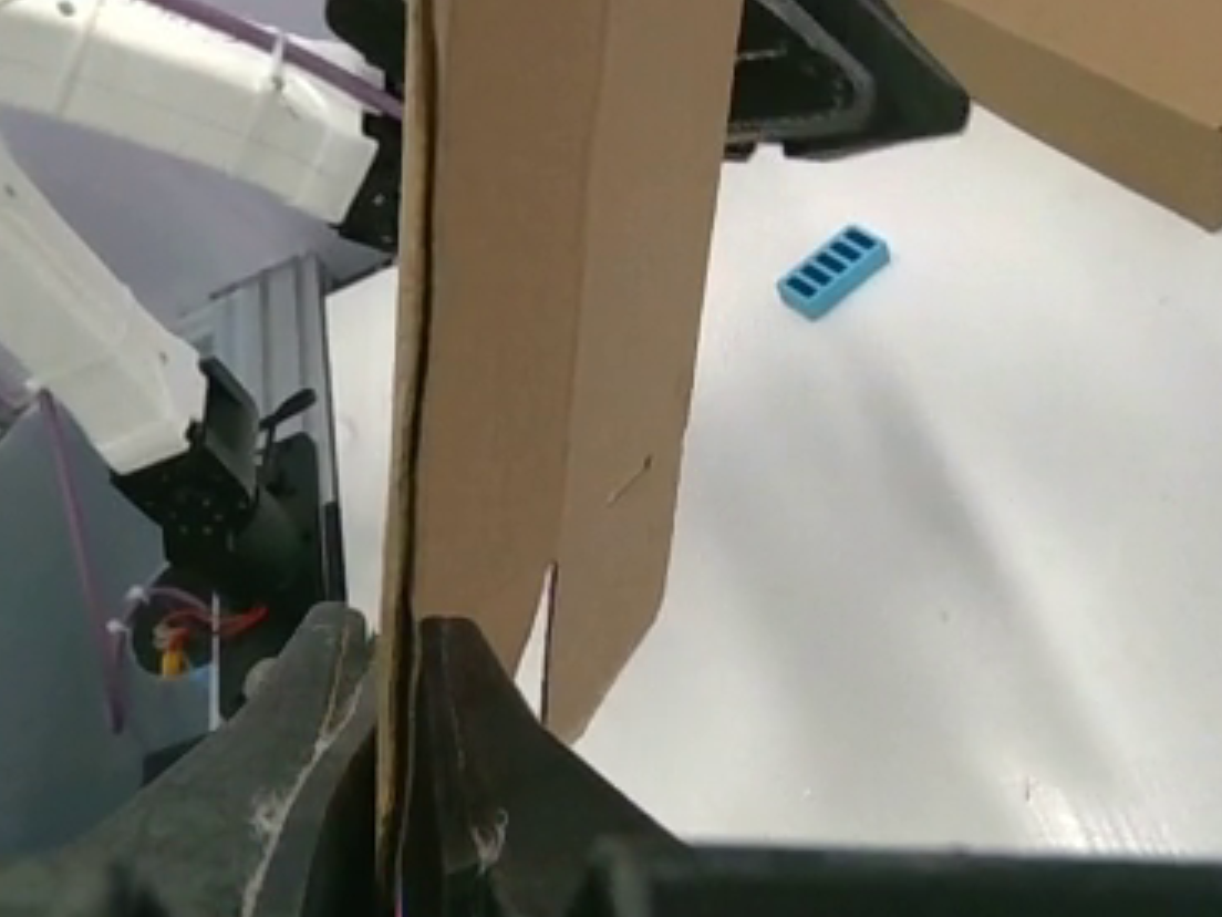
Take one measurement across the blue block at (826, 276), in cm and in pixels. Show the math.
Real span ≈ 6.2 cm
Edges: (791, 304), (878, 237)
Apparent span = sqrt((878 - 791)^2 + (304 - 237)^2) = 110 px
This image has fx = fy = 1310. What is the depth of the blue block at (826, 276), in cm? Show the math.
Distance = focal length * real span / apparent span = 1310 * 6.2 / 110 = 73.8 cm
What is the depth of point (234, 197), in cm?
95.4
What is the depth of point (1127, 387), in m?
0.62
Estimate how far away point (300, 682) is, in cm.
10.9
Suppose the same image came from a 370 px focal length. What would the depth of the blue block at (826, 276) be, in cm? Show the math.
Distance = focal length * real span / apparent span = 370 * 6.2 / 110 = 20.9 cm
